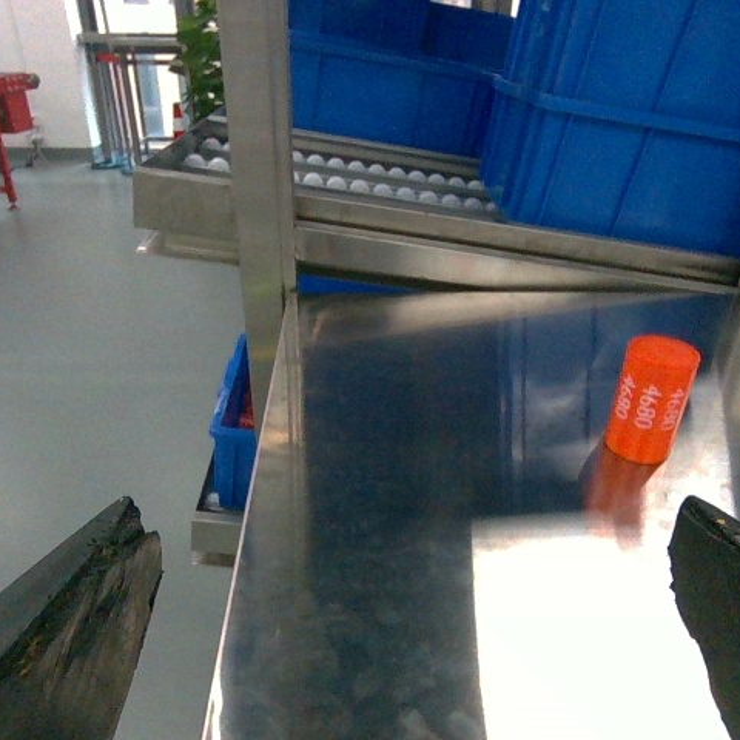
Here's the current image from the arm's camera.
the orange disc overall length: 91 millimetres.
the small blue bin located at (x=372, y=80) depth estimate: 1146 millimetres.
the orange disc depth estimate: 414 millimetres.
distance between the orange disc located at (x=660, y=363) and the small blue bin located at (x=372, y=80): 930 millimetres.
